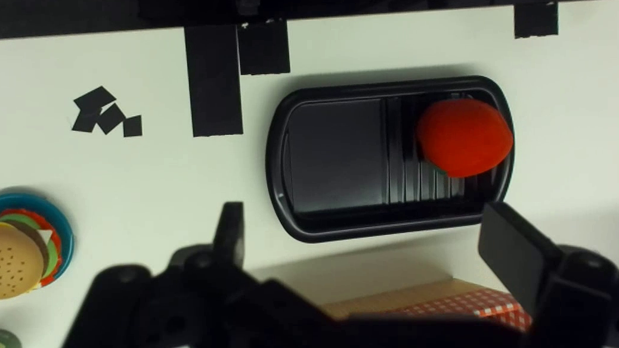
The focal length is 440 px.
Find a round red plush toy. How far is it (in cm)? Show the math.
Pixel: (464, 137)
Edge pixels: (450, 99), (479, 174)
Span in pixels = sqrt((479 - 450)^2 + (174 - 99)^2) = 80 px
Physical span: about 7.6 cm
Distance from the camera = focal length * physical span / span in pixels = 440 * 7.6 / 80 = 41.8 cm
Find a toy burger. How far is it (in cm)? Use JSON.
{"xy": [3, 260], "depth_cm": 37.8}
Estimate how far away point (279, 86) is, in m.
0.445
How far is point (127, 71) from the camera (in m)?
0.425
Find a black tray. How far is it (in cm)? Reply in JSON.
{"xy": [336, 154], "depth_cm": 46.0}
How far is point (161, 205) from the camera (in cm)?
45.4
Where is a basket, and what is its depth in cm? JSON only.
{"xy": [443, 304], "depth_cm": 43.0}
